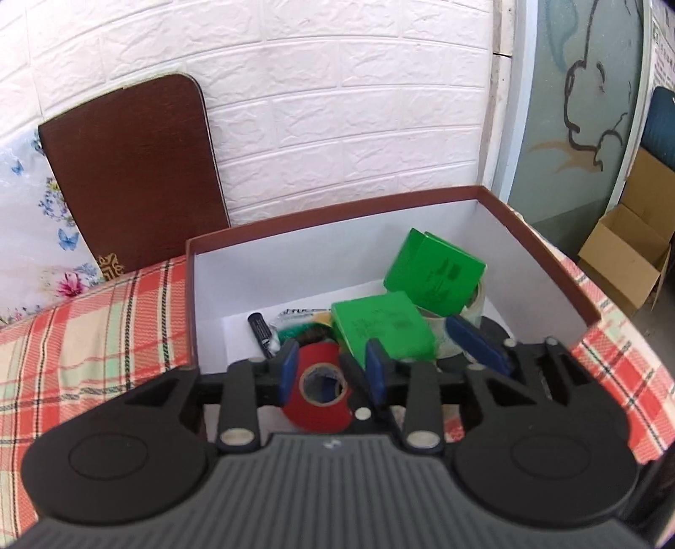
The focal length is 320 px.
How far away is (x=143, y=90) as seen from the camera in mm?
261

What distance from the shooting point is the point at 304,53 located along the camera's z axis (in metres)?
0.325

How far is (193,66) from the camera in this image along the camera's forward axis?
0.285 m

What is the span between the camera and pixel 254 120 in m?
0.359

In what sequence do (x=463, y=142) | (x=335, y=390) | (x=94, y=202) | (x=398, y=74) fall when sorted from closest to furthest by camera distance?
(x=335, y=390) → (x=94, y=202) → (x=398, y=74) → (x=463, y=142)

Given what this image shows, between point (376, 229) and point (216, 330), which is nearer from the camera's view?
point (216, 330)

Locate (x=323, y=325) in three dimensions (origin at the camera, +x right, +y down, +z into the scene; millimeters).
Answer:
(-4, 42, 249)

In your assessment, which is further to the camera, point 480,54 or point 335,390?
point 480,54

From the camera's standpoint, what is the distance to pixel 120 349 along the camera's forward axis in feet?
0.929

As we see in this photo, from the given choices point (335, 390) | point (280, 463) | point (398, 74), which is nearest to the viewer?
point (280, 463)

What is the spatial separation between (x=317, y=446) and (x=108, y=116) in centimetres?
38.3

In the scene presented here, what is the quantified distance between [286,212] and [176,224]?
0.543 feet

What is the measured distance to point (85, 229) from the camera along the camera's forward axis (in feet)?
1.043

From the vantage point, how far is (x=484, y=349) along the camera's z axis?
157 mm

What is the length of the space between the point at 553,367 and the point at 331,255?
20.1 cm

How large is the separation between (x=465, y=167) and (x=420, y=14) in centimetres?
30.7

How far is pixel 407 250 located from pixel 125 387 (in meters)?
0.303

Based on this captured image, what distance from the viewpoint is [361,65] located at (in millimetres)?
360

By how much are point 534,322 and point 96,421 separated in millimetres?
304

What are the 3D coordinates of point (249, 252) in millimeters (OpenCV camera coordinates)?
(-66, -16, 255)

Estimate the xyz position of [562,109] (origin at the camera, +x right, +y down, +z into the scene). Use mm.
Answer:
(546, -380, 507)

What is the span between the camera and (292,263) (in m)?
0.274

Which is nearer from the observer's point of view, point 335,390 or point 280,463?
point 280,463
